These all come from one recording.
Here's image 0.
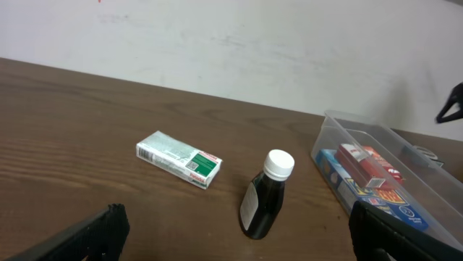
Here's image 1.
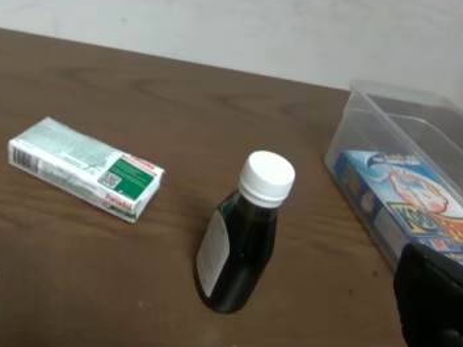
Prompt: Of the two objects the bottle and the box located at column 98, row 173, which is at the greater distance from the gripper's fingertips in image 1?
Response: box

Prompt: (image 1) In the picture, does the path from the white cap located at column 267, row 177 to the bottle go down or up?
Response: down

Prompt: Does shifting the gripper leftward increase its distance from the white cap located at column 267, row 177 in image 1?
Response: yes

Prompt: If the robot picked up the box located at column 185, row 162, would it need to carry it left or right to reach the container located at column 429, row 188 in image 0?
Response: right

